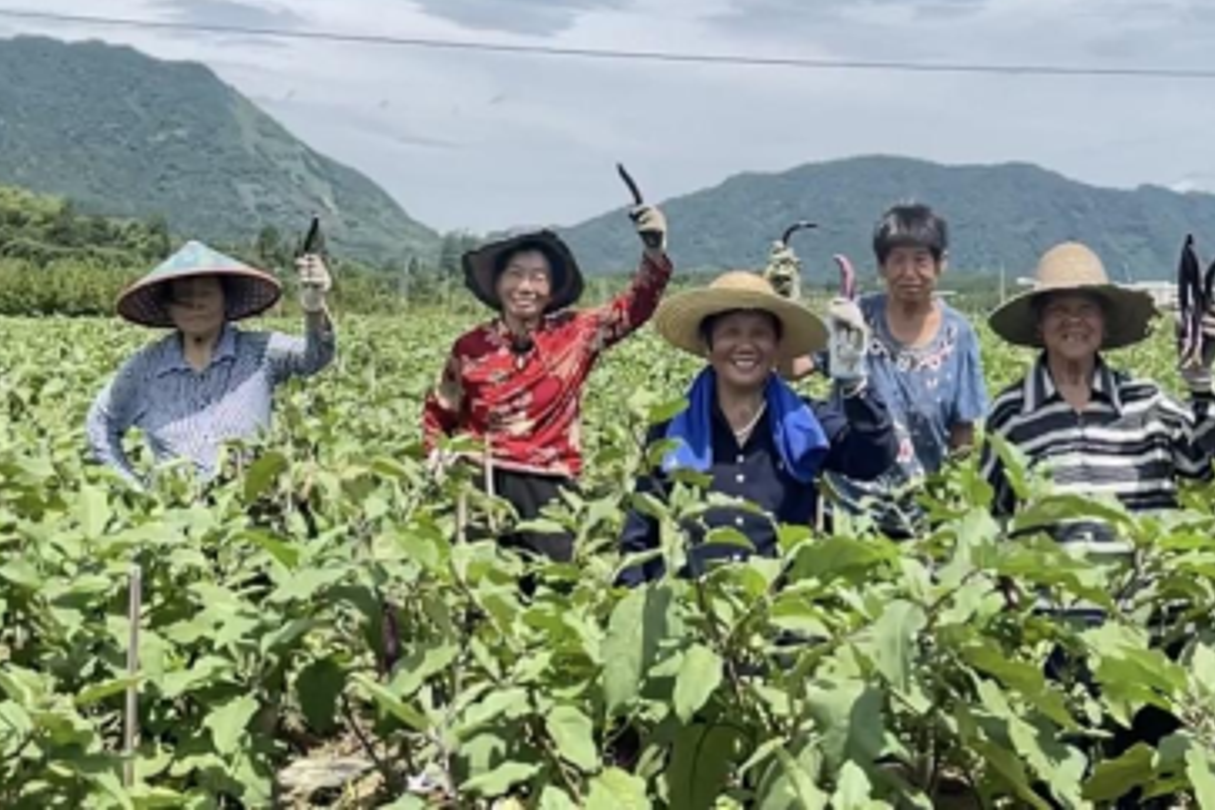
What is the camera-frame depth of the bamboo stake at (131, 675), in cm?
243.0
